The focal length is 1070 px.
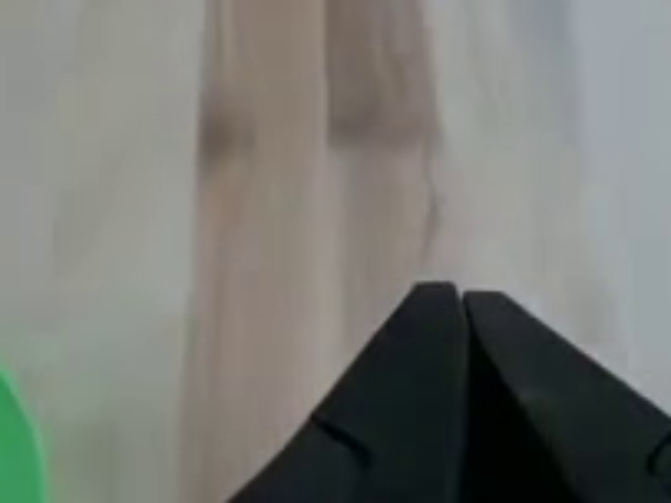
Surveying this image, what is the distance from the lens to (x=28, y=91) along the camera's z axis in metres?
0.363

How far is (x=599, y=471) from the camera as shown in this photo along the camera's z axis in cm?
6.9

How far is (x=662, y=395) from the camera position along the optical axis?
33.0 centimetres

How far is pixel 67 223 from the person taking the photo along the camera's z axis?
344 mm

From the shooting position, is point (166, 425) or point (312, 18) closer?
point (166, 425)

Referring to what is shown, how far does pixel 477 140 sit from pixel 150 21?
122mm

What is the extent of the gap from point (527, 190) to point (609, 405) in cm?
28.2

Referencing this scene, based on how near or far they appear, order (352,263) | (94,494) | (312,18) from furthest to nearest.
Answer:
(312,18) → (352,263) → (94,494)

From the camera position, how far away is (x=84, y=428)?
31.9cm

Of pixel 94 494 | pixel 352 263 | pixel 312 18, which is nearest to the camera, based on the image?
pixel 94 494

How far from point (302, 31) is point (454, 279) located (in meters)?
0.106

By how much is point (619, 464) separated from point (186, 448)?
0.259m

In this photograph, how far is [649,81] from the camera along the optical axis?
1.230 ft

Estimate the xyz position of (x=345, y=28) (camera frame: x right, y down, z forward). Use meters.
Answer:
(0.004, -0.080, 0.378)

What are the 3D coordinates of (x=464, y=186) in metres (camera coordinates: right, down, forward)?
(0.043, -0.022, 0.355)

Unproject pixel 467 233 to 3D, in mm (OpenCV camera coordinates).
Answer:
(43, -6, 349)

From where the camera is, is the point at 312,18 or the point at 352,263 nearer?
the point at 352,263

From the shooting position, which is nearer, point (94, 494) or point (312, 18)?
point (94, 494)

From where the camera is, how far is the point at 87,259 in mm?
339

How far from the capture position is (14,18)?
374 millimetres

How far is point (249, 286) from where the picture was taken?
0.338 metres

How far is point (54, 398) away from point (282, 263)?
0.259 feet

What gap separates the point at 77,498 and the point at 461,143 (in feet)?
0.537
